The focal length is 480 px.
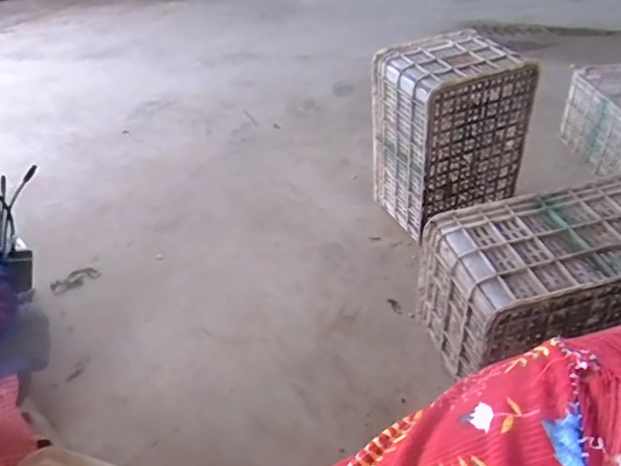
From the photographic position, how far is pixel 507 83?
1155 mm

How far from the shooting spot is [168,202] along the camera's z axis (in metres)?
1.814

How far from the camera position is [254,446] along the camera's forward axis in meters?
1.017

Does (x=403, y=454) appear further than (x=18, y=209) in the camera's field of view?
No

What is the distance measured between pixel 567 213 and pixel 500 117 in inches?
14.54

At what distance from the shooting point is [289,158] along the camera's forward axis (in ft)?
6.102

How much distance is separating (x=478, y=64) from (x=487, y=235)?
48.4 cm

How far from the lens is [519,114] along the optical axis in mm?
1229

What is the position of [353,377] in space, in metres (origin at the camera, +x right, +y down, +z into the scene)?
(0.100, 0.329, 1.088)

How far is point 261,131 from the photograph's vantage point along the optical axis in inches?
84.99

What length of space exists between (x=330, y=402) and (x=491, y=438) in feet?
3.172

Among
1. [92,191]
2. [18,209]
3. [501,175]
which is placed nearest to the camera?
[501,175]

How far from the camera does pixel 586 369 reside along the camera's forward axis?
0.153 metres

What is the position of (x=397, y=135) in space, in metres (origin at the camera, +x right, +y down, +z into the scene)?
(0.243, -0.272, 1.315)

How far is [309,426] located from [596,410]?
0.982 meters

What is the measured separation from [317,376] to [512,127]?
826mm

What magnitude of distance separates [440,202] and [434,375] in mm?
486

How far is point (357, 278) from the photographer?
1.351 metres

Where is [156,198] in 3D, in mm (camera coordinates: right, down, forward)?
(-564, -126, 1828)

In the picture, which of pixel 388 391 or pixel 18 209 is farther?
pixel 18 209

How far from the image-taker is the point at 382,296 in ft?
4.299

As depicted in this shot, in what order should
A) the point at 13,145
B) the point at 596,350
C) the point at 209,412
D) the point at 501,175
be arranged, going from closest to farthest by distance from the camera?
the point at 596,350
the point at 209,412
the point at 501,175
the point at 13,145

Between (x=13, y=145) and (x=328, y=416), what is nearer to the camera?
(x=328, y=416)
